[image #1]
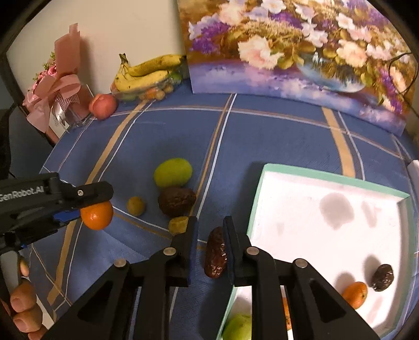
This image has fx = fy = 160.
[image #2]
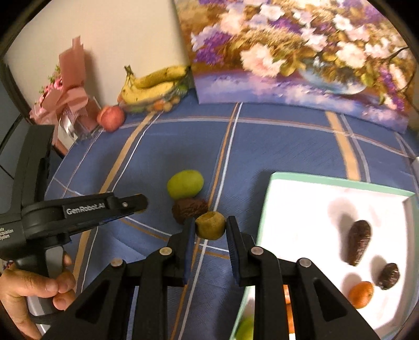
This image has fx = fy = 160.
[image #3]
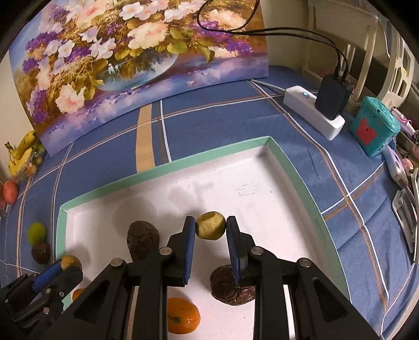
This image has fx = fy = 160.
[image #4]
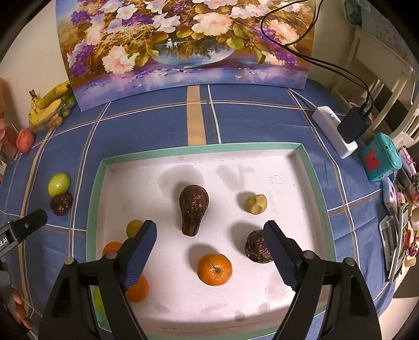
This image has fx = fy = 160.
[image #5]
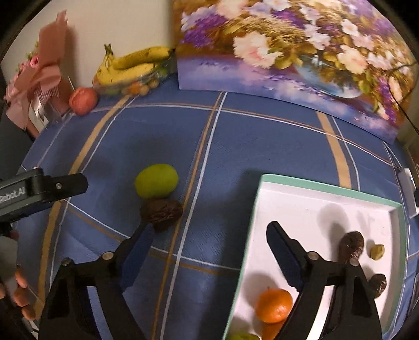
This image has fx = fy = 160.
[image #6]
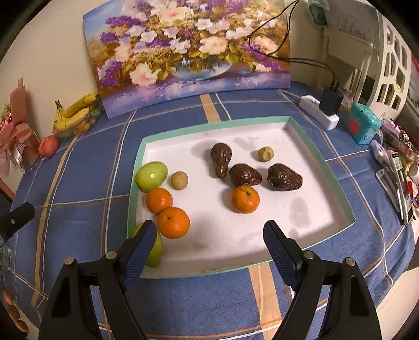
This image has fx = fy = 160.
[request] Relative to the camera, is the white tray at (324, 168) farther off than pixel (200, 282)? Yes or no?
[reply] yes
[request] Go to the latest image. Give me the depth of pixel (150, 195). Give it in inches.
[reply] approximately 7.8 in
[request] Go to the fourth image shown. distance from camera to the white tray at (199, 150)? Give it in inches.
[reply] approximately 8.0 in
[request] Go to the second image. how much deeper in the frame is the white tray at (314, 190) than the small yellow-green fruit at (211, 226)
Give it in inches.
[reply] approximately 2.4 in
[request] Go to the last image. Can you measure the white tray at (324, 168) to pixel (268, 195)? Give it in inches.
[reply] approximately 4.3 in
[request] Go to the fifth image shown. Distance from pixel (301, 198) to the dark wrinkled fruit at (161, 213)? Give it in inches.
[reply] approximately 6.2 in
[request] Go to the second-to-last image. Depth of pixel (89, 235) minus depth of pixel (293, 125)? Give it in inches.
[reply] approximately -2.8 in
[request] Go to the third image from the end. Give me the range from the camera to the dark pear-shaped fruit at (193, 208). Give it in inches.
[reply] approximately 6.4 in
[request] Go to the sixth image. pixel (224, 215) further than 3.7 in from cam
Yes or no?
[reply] yes
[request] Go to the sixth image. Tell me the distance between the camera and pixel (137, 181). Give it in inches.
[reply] approximately 8.4 in
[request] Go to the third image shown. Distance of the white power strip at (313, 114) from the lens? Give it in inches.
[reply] approximately 8.0 in
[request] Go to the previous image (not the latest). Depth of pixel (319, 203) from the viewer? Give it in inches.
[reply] approximately 6.4 in
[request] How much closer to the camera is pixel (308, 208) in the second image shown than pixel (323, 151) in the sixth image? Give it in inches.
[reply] 3.3 in
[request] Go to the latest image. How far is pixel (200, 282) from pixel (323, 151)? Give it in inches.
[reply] approximately 12.2 in
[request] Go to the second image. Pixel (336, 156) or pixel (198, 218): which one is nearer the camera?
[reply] pixel (198, 218)
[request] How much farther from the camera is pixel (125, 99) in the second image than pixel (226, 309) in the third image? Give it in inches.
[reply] 9.8 in
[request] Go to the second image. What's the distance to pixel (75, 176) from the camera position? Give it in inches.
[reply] approximately 13.5 in
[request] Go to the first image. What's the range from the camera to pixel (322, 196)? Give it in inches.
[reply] approximately 6.6 in
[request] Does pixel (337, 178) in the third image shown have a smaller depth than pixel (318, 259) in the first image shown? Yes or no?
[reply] no
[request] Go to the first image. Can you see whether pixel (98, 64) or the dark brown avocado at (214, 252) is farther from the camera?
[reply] pixel (98, 64)
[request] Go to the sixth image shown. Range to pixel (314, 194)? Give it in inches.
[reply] approximately 8.1 in
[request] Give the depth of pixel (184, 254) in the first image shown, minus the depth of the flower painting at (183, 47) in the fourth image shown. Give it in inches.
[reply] -6.1 in
